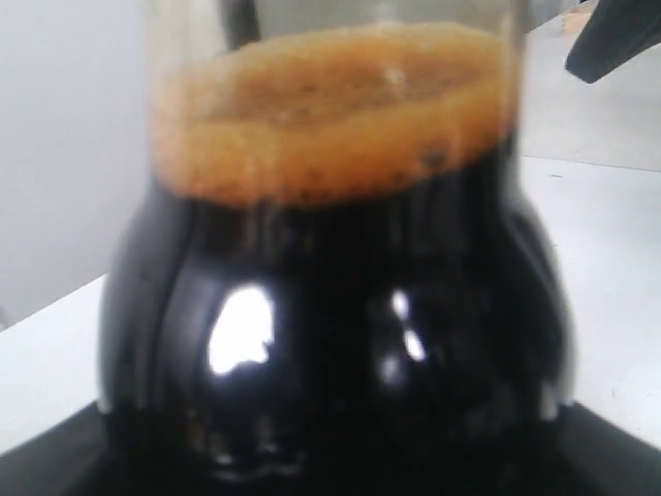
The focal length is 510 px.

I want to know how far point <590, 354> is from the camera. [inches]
I'd say 15.1 inches.
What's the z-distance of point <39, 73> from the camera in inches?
21.8 inches.
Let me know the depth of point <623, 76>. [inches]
I'd say 39.4 inches.
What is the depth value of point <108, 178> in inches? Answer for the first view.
Roughly 24.5 inches from the viewpoint.
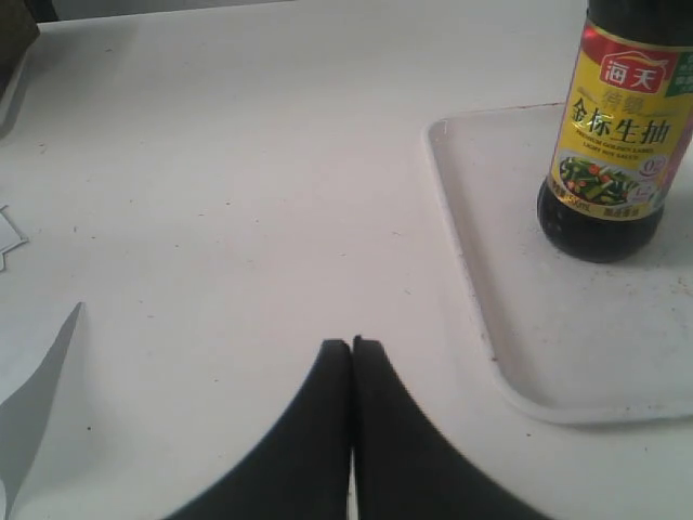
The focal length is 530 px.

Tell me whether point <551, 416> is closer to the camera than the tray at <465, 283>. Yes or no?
yes
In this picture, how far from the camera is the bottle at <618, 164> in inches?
Depth: 10.3 inches.
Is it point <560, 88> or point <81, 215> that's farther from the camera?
Point <560, 88> is farther.
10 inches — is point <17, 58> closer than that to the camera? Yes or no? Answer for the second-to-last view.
no
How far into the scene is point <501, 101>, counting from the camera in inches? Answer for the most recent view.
That's 18.0 inches.
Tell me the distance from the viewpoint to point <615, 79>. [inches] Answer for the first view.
I'd estimate 39.5 inches.
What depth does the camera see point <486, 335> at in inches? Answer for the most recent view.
Somewhere near 11.0 inches.
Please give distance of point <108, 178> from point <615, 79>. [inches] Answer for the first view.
approx 36.9 inches
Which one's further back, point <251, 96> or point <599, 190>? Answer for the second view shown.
Point <251, 96>, I'd say.
